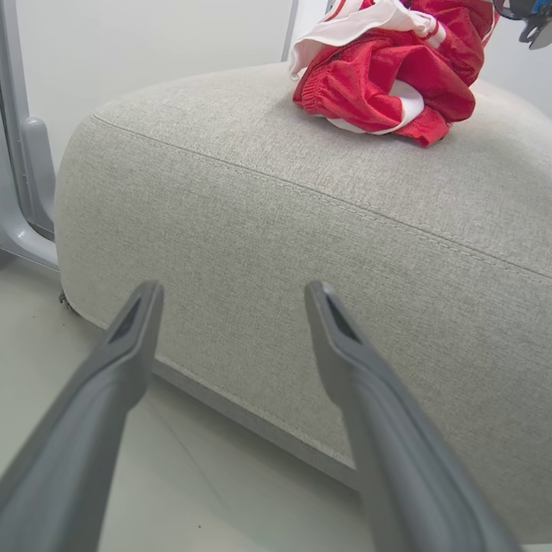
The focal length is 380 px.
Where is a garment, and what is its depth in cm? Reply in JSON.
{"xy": [388, 58], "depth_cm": 28.0}
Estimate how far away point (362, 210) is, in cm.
25.6
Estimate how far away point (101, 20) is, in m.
0.61
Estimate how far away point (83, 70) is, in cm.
62.7
